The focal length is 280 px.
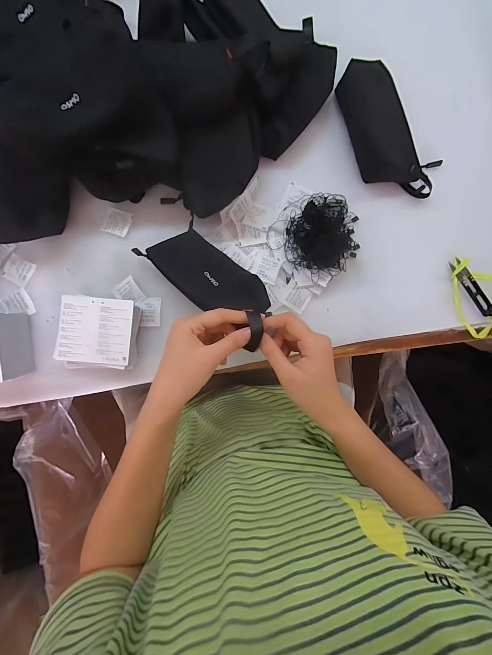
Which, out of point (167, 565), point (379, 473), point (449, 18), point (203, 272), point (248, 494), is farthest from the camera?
point (449, 18)

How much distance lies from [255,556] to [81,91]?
50.3 cm

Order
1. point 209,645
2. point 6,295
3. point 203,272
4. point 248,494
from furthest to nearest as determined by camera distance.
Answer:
1. point 6,295
2. point 203,272
3. point 248,494
4. point 209,645

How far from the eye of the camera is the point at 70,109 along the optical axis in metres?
0.329

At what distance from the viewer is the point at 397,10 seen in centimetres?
59.4

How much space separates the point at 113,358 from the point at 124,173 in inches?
9.80

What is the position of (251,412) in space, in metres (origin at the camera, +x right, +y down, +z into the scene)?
(0.008, 0.122, 0.404)

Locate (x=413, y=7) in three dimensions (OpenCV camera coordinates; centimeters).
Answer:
(33.8, -64.9, 57.3)

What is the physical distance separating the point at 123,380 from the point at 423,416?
0.548 m

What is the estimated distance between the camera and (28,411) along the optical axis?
1.922ft

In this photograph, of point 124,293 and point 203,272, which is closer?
point 203,272

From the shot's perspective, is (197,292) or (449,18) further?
(449,18)

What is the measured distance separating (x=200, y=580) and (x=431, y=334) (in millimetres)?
442

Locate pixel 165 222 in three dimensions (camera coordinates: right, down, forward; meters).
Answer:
(-0.123, -0.161, 0.433)

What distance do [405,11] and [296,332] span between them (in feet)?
2.543

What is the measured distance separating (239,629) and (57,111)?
1.686 ft

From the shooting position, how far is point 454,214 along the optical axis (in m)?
0.519

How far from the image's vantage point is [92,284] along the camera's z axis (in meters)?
0.427

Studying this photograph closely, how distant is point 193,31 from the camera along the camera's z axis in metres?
0.391

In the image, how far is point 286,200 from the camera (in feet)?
1.442

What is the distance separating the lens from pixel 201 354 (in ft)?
0.916

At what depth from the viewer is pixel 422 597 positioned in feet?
0.600
